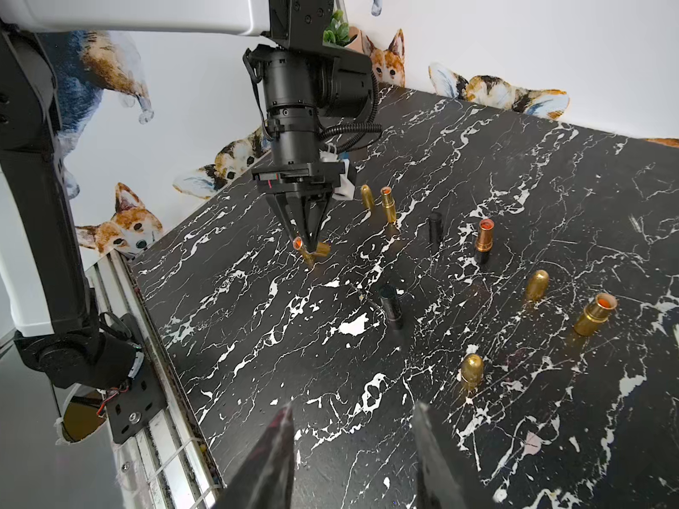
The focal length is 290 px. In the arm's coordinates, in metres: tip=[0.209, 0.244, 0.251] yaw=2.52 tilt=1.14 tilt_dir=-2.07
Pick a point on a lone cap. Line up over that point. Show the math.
Lone cap: pixel (471, 370)
Going straight down, the gripper lands at: (419, 471)
Gap right in the picture ≈ 0.060 m
Gap up in the picture ≈ 0.067 m
Picture right, in the arm's axes = (cos(yaw), sin(yaw)) = (cos(2.52), sin(2.52)) = (-0.813, 0.582)
Picture up, in the arm's axes = (-sin(yaw), cos(yaw)) = (-0.582, -0.813)
Move = gap right × picture right + gap up × picture up = 0.060 × (-0.813, 0.582) + 0.067 × (-0.582, -0.813) = (-0.088, -0.020) m
Target = tip + move = (0.209, 0.244) + (-0.088, -0.020) = (0.121, 0.224) m
Distance to move = √((-0.088)² + (-0.020)²) = 0.090 m
Lined up already (within 0.02 m)? 0.090 ≥ 0.02, so no
